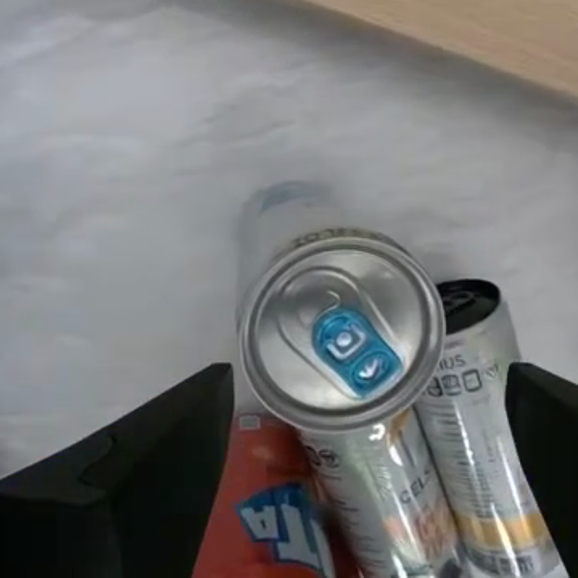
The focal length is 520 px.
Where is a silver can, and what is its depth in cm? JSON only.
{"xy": [372, 462], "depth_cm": 23.4}
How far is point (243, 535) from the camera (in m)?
0.201
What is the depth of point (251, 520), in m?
0.207
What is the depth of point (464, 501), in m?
0.256
